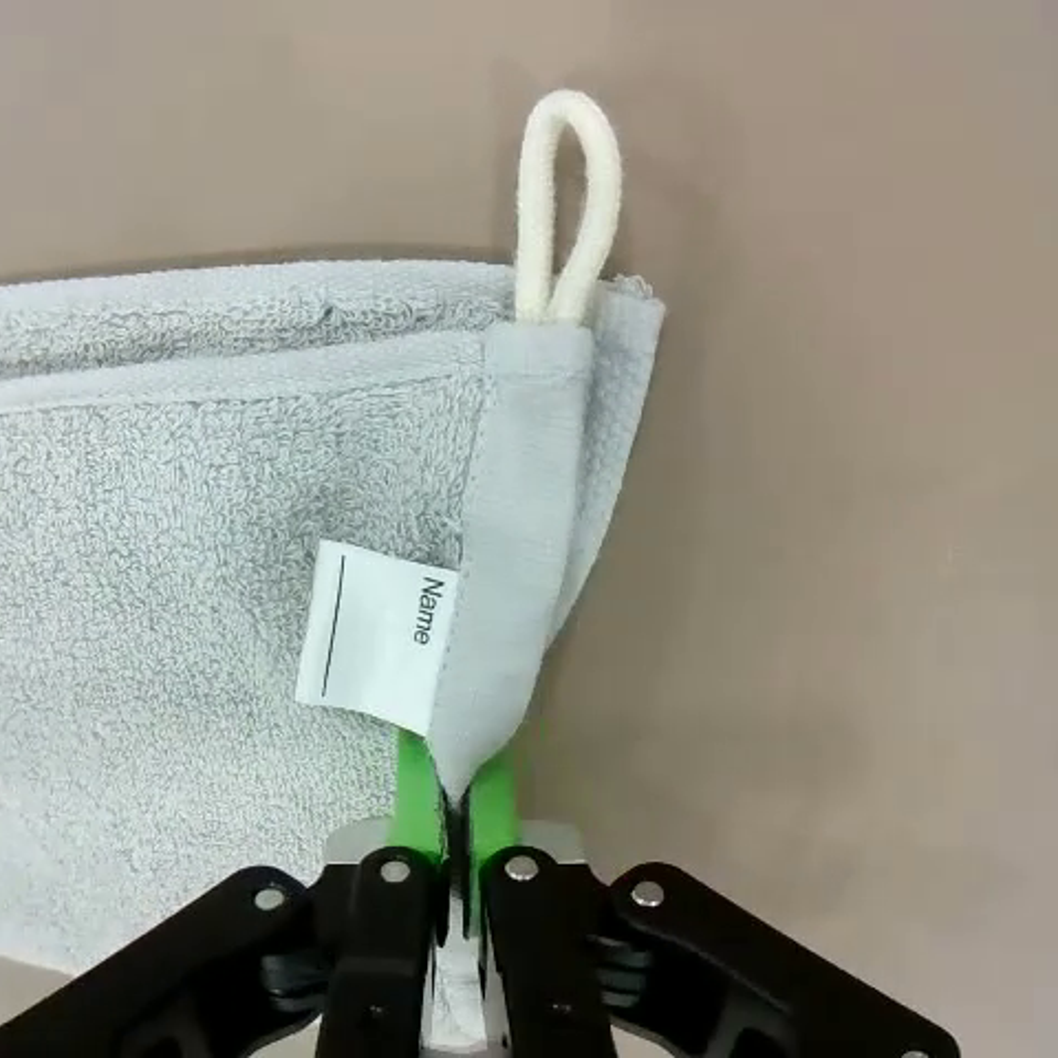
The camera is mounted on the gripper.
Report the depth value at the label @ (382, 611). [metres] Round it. The label @ (382, 611) sits about 0.13 metres away.
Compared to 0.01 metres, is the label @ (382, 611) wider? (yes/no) yes
